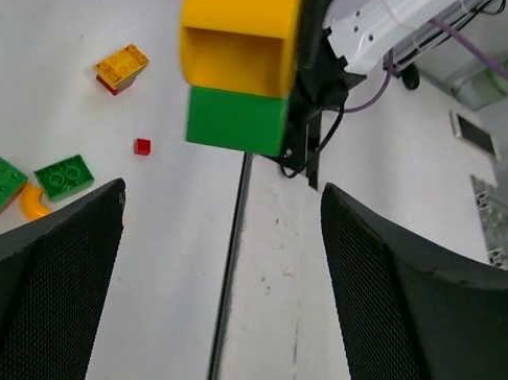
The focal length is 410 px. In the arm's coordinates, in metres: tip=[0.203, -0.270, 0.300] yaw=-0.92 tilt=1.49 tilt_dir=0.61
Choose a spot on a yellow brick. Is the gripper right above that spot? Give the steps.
Yellow brick: at (125, 62)
Going straight down, the gripper lands at: (220, 188)
Gap right in the image ≈ -0.014 m
Gap up in the image ≈ 0.272 m
Image right, in the arm's axes = (cos(yaw), sin(yaw)) = (cos(-0.92), sin(-0.92)) = (0.606, -0.796)
Image up, in the arm's axes = (-sin(yaw), cos(yaw)) = (0.796, 0.606)
Move = gap right × image right + gap up × image up = -0.014 × (0.606, -0.796) + 0.272 × (0.796, 0.606) = (0.208, 0.176) m
New position = tip + move = (0.203, -0.270) + (0.208, 0.176) = (0.411, -0.094) m
Length of the move = √(0.208² + 0.176²) = 0.272 m
Lined up (within 0.02 m)? 0.272 ≥ 0.02, so no
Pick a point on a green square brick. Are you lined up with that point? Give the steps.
Green square brick: at (67, 176)
Going straight down, the gripper lands at: (220, 188)
Gap right in the image ≈ -0.040 m
Gap up in the image ≈ 0.122 m
Image right, in the arm's axes = (cos(yaw), sin(yaw)) = (cos(-0.92), sin(-0.92)) = (0.606, -0.796)
Image up, in the arm's axes = (-sin(yaw), cos(yaw)) = (0.796, 0.606)
Move = gap right × image right + gap up × image up = -0.040 × (0.606, -0.796) + 0.122 × (0.796, 0.606) = (0.073, 0.106) m
New position = tip + move = (0.203, -0.270) + (0.073, 0.106) = (0.276, -0.164) m
Length of the move = √(0.073² + 0.106²) = 0.129 m
Lined up (within 0.02 m)? 0.129 ≥ 0.02, so no
